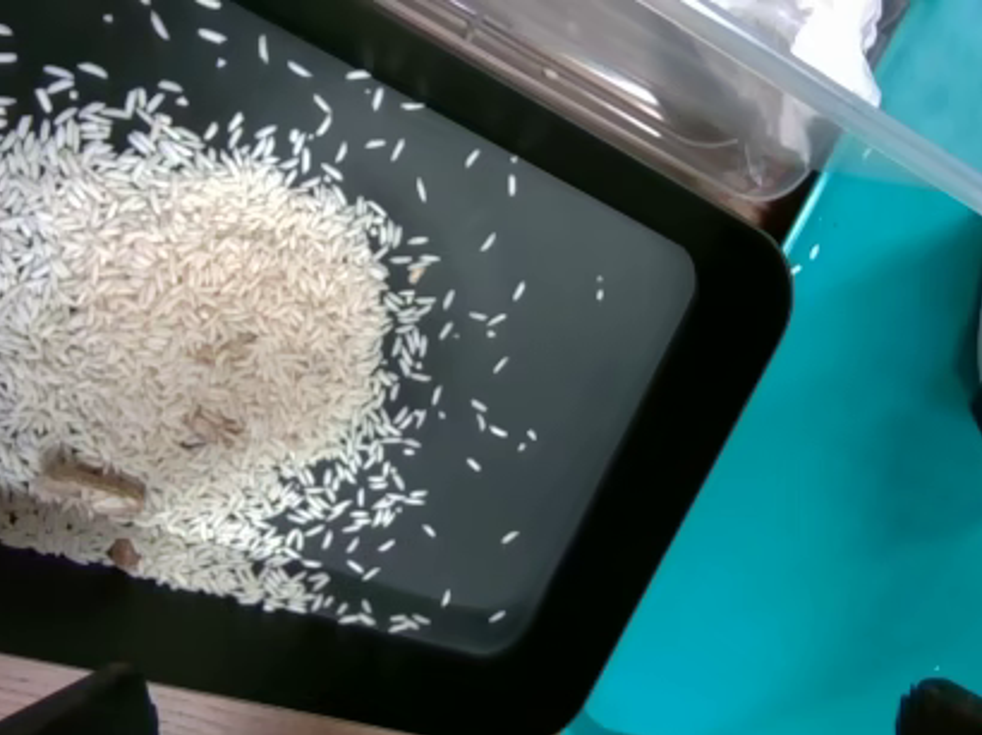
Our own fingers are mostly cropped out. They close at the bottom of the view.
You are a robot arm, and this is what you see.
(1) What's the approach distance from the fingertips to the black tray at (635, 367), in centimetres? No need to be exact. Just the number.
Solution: 18
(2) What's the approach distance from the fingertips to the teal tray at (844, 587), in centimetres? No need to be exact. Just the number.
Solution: 20
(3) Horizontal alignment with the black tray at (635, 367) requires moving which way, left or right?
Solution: right
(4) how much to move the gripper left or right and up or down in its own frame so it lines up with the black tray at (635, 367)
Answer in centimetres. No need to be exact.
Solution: right 4, down 3
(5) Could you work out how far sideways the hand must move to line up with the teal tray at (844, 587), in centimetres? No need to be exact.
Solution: right 14
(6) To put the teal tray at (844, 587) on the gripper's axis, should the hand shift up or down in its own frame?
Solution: down
